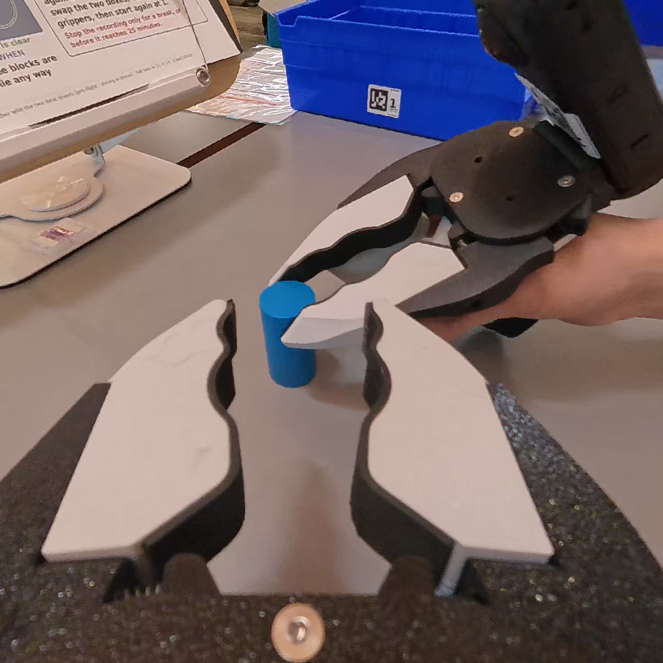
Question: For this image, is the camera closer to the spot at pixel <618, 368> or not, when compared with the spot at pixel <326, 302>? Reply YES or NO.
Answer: NO

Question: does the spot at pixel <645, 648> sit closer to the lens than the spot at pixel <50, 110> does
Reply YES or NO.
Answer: YES

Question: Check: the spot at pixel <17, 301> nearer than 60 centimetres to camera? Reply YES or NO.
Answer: YES

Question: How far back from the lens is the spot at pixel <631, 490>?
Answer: That's 21.9 centimetres.

